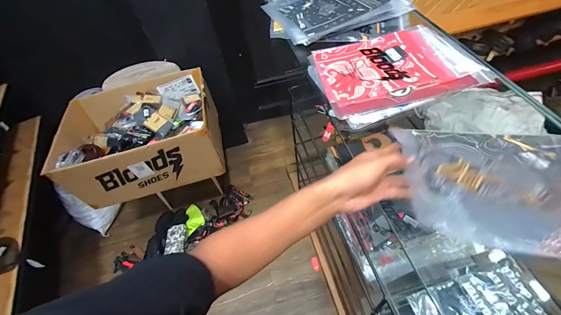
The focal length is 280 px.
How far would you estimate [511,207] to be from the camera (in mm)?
370

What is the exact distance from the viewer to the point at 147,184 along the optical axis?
1343 millimetres

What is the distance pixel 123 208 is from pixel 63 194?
34.4cm

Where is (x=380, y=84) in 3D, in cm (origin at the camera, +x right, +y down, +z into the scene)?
(22.2, -16.1, 61.4)

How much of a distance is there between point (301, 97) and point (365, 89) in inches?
25.15

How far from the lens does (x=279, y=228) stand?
40.7cm

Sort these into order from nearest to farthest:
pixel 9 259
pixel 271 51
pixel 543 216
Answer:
pixel 543 216 < pixel 9 259 < pixel 271 51

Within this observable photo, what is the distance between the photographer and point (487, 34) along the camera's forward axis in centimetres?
194.4

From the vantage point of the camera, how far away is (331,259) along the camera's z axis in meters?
1.365

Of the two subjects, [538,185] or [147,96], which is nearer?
[538,185]

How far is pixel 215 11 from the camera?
1379 mm

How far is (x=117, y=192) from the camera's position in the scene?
1353mm

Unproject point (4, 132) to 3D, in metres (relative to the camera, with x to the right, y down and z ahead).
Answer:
(-1.407, -0.129, 1.408)

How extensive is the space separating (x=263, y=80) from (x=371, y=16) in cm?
126.0

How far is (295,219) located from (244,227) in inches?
3.28

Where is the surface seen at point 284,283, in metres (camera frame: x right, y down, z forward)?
(0.023, 0.676, 1.478)

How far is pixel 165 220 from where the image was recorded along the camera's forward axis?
5.758 ft

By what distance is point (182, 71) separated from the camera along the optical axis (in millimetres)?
1474

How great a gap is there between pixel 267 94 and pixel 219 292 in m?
1.719

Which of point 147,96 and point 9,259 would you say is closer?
point 9,259

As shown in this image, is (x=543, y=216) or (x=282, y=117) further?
(x=282, y=117)

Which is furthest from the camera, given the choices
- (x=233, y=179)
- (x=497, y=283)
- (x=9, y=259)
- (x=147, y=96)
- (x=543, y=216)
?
(x=233, y=179)

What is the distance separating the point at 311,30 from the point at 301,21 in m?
0.055
